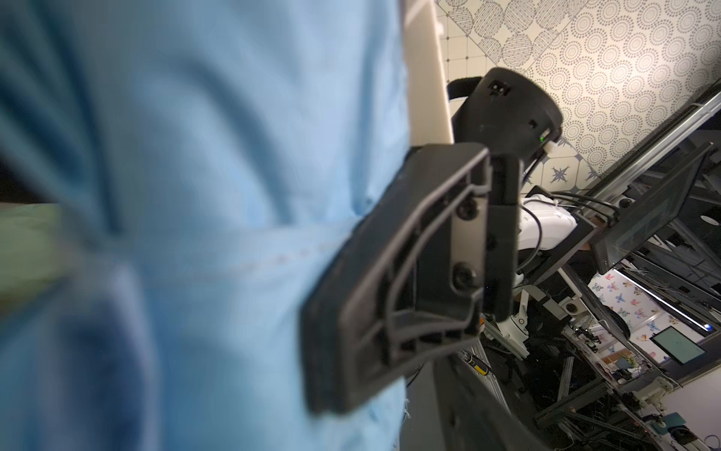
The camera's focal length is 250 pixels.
Q: Compared with the point at (551, 68), is the point at (590, 232) closer to the camera?
A: yes
Q: Compared with the point at (504, 280), is the point at (625, 22) closer to the camera?
A: no
Q: camera to the point at (470, 36) distance pls
In centimeters, please.
A: 55.6
Q: Determine whether the point at (589, 68) is positioned at a distance of less than 40cm from the camera.
A: no
Q: Range to the point at (476, 27)? In centimeters, please.
A: 54.9
